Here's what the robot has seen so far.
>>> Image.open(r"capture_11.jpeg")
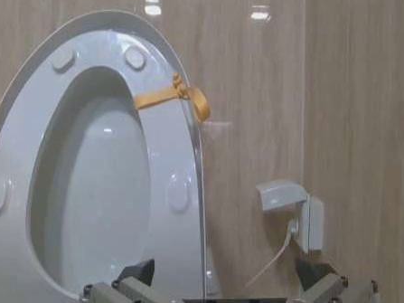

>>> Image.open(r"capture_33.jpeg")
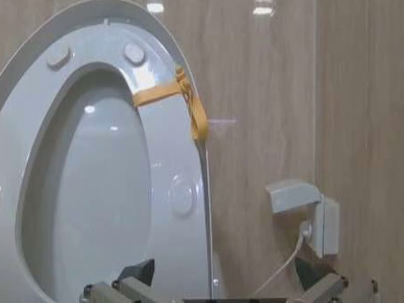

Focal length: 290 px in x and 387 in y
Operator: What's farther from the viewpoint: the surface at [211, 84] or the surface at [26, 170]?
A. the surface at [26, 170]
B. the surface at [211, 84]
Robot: B. the surface at [211, 84]
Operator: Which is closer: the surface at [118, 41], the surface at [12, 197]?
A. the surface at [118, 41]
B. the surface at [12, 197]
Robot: B. the surface at [12, 197]
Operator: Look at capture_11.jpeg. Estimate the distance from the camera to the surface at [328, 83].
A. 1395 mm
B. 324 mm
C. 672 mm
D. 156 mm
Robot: C. 672 mm
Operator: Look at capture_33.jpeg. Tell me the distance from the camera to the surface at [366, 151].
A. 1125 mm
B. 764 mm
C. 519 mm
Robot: C. 519 mm
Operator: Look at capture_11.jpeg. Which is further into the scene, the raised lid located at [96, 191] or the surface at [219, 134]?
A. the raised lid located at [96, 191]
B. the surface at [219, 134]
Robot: B. the surface at [219, 134]
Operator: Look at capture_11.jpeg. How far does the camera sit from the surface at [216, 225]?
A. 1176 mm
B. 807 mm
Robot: B. 807 mm
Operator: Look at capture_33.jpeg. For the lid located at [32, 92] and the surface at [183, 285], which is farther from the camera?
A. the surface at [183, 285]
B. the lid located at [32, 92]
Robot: B. the lid located at [32, 92]
